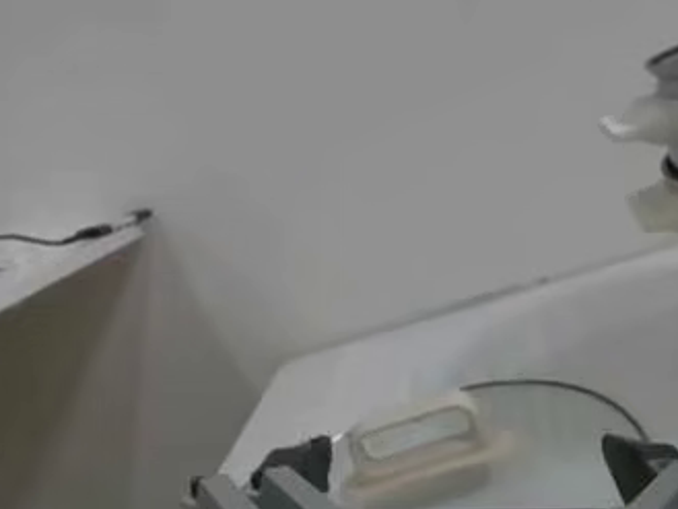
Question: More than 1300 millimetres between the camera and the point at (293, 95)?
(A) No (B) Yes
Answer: (A)

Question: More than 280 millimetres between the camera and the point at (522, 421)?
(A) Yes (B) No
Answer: (A)

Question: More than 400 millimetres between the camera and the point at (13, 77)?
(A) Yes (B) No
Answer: (A)

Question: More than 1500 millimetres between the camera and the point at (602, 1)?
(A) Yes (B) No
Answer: (B)

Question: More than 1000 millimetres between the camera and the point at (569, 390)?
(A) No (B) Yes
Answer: (A)

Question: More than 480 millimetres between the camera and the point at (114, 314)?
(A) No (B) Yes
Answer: (B)

